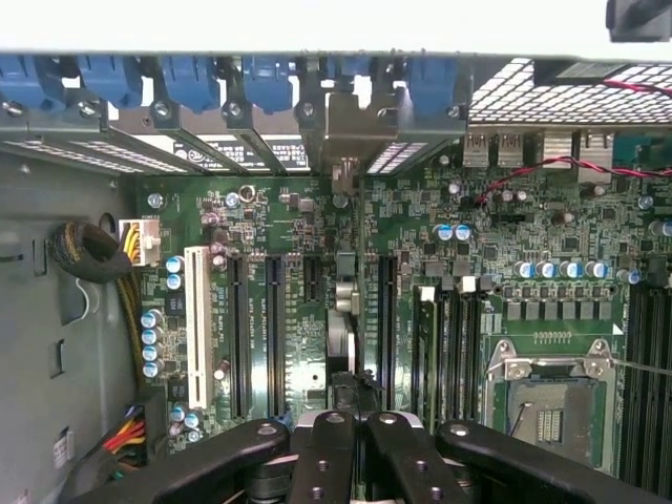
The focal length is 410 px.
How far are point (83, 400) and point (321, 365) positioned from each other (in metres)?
0.118

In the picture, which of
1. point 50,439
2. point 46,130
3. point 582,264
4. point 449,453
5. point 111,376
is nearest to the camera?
point 449,453

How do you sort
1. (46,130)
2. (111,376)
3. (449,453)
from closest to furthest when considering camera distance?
(449,453) → (46,130) → (111,376)

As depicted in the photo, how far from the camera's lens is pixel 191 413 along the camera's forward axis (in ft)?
0.749

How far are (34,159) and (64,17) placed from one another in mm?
106

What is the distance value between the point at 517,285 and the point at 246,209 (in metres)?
0.157

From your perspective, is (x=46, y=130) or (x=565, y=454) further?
(x=565, y=454)

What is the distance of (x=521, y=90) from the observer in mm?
141

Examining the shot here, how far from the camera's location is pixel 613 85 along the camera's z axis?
0.389ft

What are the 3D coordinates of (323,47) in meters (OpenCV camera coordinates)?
(-0.002, -0.038, 0.074)

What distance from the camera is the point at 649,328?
0.232 metres

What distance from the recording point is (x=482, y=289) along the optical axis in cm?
21.3

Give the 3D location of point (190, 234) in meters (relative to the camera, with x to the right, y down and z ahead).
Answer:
(-0.079, -0.012, 0.226)

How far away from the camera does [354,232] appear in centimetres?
22.8

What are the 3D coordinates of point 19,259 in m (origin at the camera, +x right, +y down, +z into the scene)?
(-0.115, 0.001, 0.149)

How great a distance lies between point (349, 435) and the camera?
0.099 m

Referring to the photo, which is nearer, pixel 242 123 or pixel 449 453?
pixel 449 453

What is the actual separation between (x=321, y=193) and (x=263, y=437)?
0.497 ft

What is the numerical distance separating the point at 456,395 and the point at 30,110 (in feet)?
0.752

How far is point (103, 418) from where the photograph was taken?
0.202 metres

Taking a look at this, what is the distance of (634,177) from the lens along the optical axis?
22.8 centimetres

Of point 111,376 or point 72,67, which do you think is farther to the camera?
point 111,376

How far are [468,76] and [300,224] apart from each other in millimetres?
130
